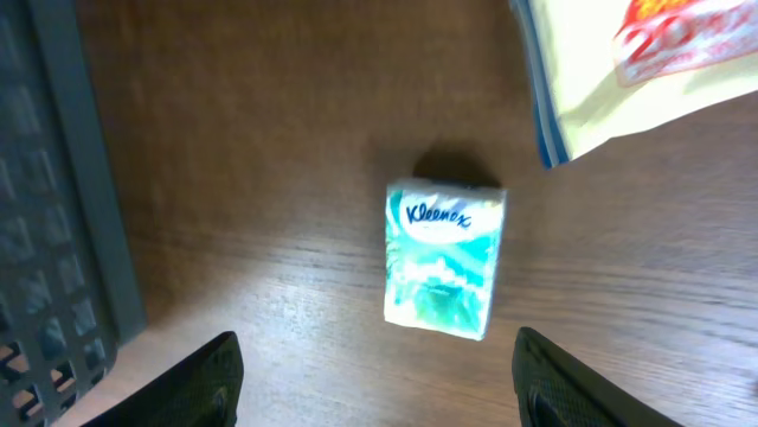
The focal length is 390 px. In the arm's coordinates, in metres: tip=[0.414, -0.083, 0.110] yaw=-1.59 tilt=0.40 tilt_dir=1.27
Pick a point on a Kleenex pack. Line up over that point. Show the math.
Kleenex pack: at (445, 218)
Where the gripper would land: (451, 231)
Error right in the picture ≈ -0.003 m
Error up in the picture ≈ 0.005 m
Picture right, in the arm's axes = (cos(yaw), sin(yaw)) = (cos(-1.59), sin(-1.59)) = (-0.019, -1.000)
Picture up, in the arm's axes = (-sin(yaw), cos(yaw)) = (1.000, -0.019)
Move = error right · picture right + error up · picture up = -0.003 · (-0.019, -1.000) + 0.005 · (1.000, -0.019) = (0.005, 0.003) m
Target = tip + move = (0.414, -0.083) + (0.005, 0.003) = (0.419, -0.080) m
Distance to move = √(0.005² + 0.003²) = 0.006 m
Lined up to begin with (within 0.02 m)? 0.006 < 0.02, so yes
